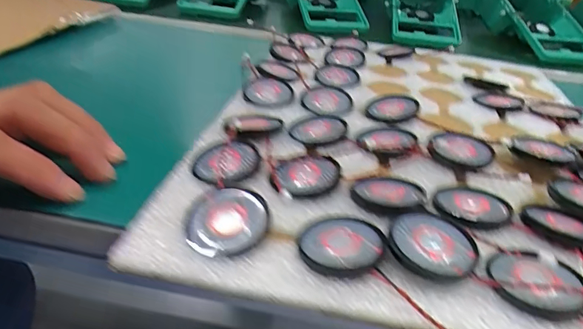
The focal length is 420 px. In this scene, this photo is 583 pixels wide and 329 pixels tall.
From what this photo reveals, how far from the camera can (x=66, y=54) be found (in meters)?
0.37

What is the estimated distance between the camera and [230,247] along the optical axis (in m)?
0.16

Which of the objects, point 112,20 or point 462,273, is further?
point 112,20

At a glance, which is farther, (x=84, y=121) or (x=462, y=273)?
(x=84, y=121)

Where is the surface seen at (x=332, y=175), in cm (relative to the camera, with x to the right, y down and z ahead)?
(1.9, 0.5, 19.7)

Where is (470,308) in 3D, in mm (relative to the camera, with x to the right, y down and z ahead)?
(61, 49, 141)

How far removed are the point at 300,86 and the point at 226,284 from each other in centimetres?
17.8

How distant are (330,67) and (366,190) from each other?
16.2 cm

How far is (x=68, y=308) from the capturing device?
108.4 centimetres

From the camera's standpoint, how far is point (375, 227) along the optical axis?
0.553 feet

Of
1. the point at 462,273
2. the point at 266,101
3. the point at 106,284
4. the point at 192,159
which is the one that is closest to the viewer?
the point at 462,273

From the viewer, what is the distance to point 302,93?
0.928 ft

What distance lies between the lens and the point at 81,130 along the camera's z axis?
20.2cm

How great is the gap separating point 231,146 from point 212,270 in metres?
0.08

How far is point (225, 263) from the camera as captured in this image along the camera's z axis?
0.15 metres

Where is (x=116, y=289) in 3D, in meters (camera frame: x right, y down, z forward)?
(-0.434, 0.310, 1.032)

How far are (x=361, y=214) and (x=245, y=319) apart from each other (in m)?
0.97

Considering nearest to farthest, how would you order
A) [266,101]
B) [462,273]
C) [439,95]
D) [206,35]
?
[462,273] < [266,101] < [439,95] < [206,35]

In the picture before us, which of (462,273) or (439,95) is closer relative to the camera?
(462,273)

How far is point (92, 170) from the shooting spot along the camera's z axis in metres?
0.20

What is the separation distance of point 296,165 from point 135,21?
320 mm

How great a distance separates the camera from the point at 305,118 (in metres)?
0.25

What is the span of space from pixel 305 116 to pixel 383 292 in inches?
5.25
